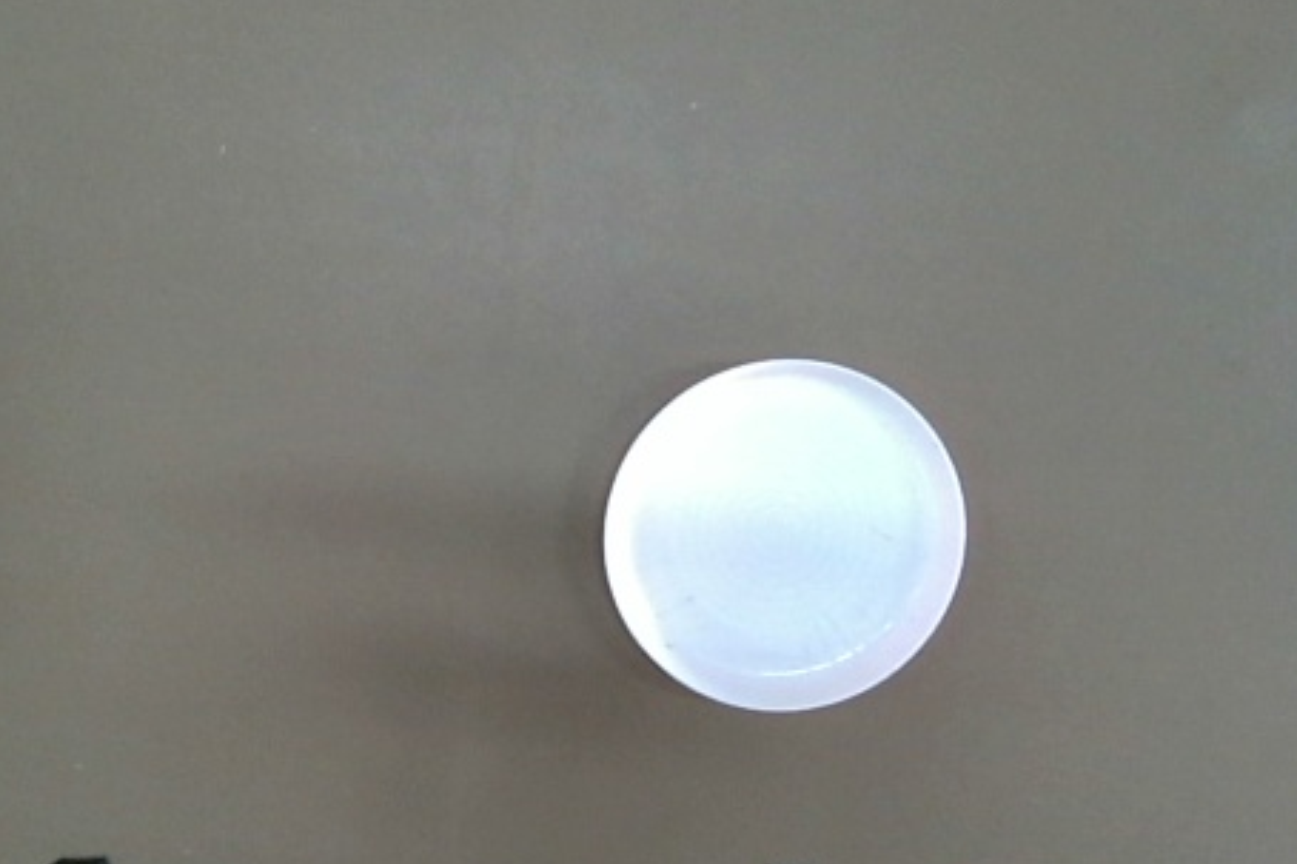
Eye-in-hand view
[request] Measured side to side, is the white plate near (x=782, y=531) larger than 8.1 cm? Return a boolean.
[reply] True
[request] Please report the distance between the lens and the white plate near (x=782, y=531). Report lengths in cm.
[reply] 57.6
